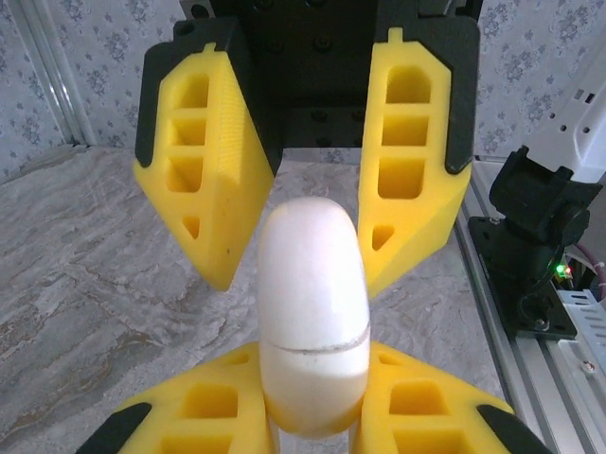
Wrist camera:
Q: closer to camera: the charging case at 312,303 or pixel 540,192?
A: That's the charging case at 312,303.
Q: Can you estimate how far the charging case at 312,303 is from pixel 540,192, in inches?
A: Approximately 14.6 in.
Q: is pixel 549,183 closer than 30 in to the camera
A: yes
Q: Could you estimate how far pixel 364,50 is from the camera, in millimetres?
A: Close to 119 mm.
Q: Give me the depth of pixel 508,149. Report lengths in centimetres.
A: The depth is 69.2 cm.
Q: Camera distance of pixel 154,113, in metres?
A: Approximately 0.103 m.
